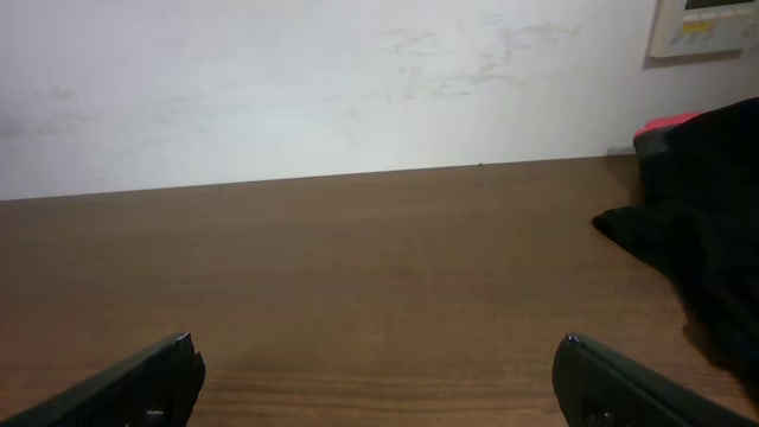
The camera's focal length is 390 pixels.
Operator: Compared with the jaws, is the black fabric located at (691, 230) on the left or the right? Reply in plain English.
Robot: Pretty sure it's right.
Operator: I need the approach-axis distance from the fingertips to the black fabric. Give it in cm. A rough figure will do. Reply in plain English.
Robot: The black fabric is 24 cm ahead.
